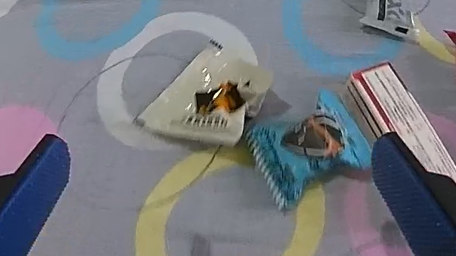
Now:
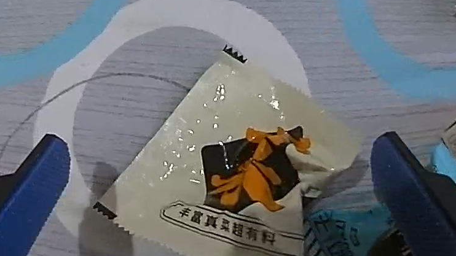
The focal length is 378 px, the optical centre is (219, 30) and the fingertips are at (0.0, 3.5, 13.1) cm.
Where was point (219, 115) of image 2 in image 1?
[205, 76]
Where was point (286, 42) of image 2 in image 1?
[246, 40]
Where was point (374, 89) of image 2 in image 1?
[298, 66]
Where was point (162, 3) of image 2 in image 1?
[176, 17]
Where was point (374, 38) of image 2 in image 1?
[303, 39]
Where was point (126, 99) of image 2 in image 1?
[153, 67]
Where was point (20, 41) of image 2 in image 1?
[88, 35]
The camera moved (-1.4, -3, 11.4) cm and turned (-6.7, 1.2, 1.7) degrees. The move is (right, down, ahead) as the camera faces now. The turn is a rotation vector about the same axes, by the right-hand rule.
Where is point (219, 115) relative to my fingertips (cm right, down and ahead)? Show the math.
In image 1: (205, 76)
Lens distortion: small
With the camera's turn undone = (205, 76) rotated by (6.7, -1.2, -1.7) degrees = (198, 32)
Shift in y = 32 - 115 = -83 px
Pixels from centre = 32 - 30 = 2 px
Depth = (focal length × move down - pixels from centre × move ahead) / shift = (378 × (-3) - 2 × 11.4) / (-83) = (-1134 - 22.8) / (-83) = -1156.8 / (-83) = 13.9 cm
Right of the camera = (x - centre x) × depth / focal length = (219 - 219) × 13.9 / 378 = 0.0 cm
Down from the camera = (y - centre y) × depth / focal length = (115 - 30) × 13.9 / 378 = 3.1 cm
From the fingertips = (right, down, depth) - fingertips = (0.0, 3.1, 13.9) - (0.0, 3.5, 13.1) = (0.0, -0.4, 0.8) cm
Between the fingers? maybe
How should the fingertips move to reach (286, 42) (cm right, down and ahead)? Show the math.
In image 1: (246, 40)
Lens distortion: small
With the camera's turn undone = (246, 40) rotated by (6.7, -1.2, -1.7) degrees = (238, -5)
Shift in x = 238 - 286 = -48 px
Pixels from centre = 238 - 219 = 19 px
Depth = (focal length × move right - pixels from centre × move ahead) / shift = (378 × (-1.4) - 19 × 11.4) / (-48) = (-529.2 - 216.6) / (-48) = -745.8 / (-48) = 15.5 cm
Right of the camera = (x - centre x) × depth / focal length = (286 - 219) × 15.5 / 378 = 2.7 cm
Down from the camera = (y - centre y) × depth / focal length = (42 - 30) × 15.5 / 378 = 0.5 cm
From the fingertips = (right, down, depth) - fingertips = (2.7, 0.5, 15.5) - (0.0, 3.5, 13.1) = (2.7, -3.0, 2.4) cm
Between the fingers? no
